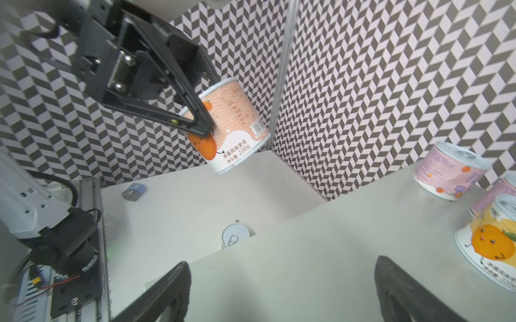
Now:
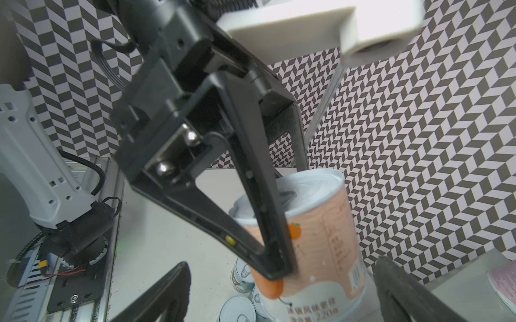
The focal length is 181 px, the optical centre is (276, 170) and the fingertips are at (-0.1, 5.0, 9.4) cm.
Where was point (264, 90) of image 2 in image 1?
[166, 33]
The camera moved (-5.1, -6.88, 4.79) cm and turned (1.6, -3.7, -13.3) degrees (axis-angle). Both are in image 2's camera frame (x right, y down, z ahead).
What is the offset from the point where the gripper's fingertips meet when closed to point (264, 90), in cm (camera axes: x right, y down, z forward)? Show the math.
In image 1: (166, 33)
Lens distortion: small, but non-square pixels can throw off triangulation
Depth by eye ≈ 10.2 cm
Right of the camera ≈ -0.6 cm
Down from the camera ≈ -4.3 cm
Offset = (right, down, depth) - fingertips = (-0.6, -4.3, 10.2) - (-0.1, 5.0, 9.4) = (-0.5, -9.3, 0.8) cm
Would the fingertips close on that exact spot? no
